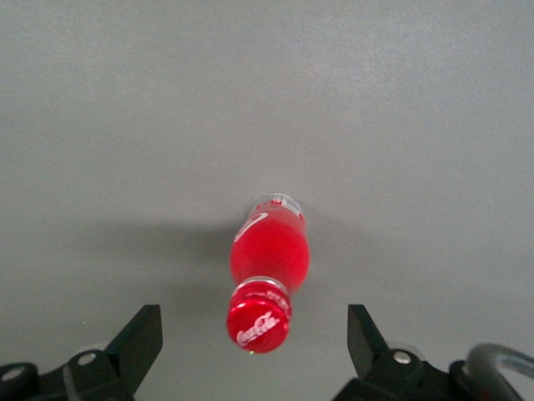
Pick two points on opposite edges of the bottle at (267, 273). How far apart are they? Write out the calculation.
Real size ~ 4.2 cm
Edge pixels: (231, 272), (306, 275)
Size in pixels = sqrt((306 - 231)**2 + (275 - 272)**2) = 75 px
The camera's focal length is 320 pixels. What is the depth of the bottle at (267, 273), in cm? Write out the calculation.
Depth = focal length * real size / size in pixels = 320 * 4.2 / 75 = 17.9 cm
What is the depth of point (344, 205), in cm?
30.5
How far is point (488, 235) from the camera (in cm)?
30.6
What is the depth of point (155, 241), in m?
0.32
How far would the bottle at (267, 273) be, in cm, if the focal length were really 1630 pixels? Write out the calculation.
Depth = focal length * real size / size in pixels = 1630 * 4.2 / 75 = 91.3 cm
